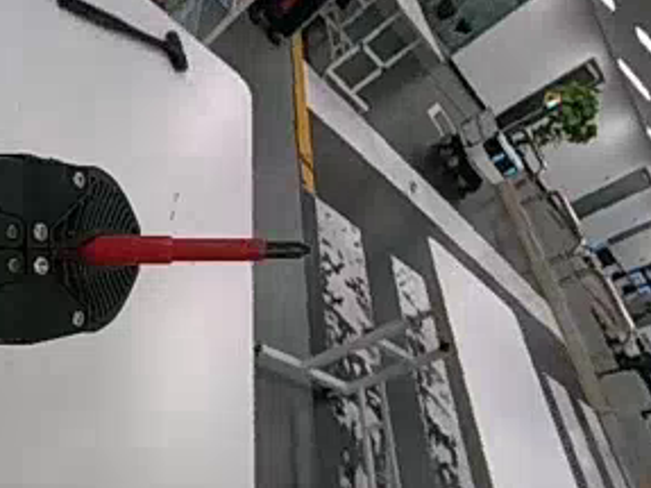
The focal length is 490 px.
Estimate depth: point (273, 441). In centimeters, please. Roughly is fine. 159 cm, roughly.
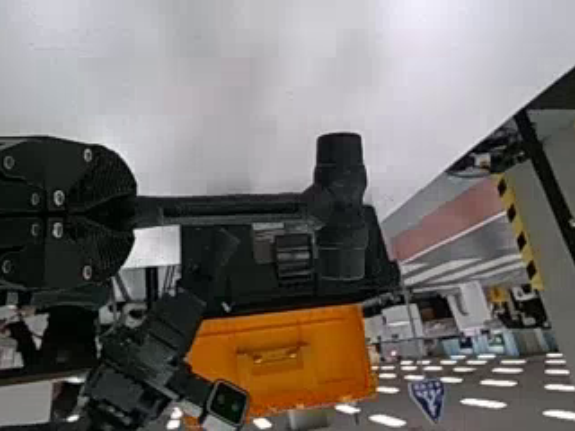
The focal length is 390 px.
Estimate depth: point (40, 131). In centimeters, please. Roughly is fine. 35 cm, roughly.
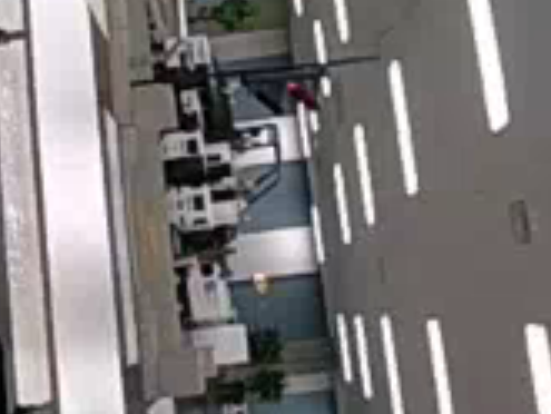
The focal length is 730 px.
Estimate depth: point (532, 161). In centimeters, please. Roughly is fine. 421 cm, roughly.
